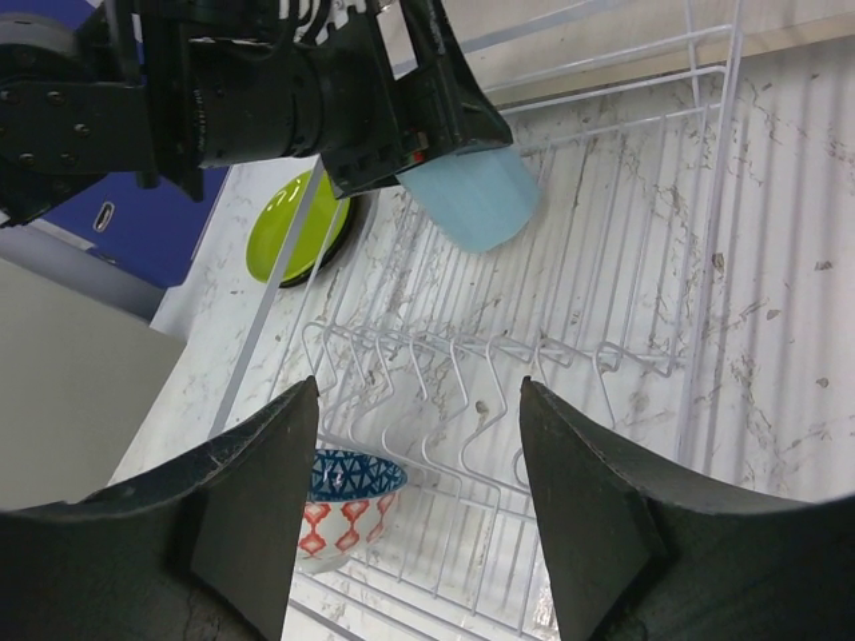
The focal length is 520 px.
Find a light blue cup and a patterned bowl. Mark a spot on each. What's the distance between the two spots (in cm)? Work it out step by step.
Light blue cup: at (482, 194), depth: about 36.4 cm
Patterned bowl: at (345, 526), depth: about 29.9 cm
Gap in the image plane: about 22.4 cm
Depth gap = 36.4 - 29.9 = 6.5 cm
Total distance = sqrt(gap in the image plane^2 + depth gap^2) = sqrt(22.4^2 + 6.5^2) = 23.3 cm
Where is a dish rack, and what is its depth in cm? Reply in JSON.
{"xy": [420, 334], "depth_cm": 44.9}
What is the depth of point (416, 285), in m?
0.479
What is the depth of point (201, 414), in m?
0.582
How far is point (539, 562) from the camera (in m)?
0.325
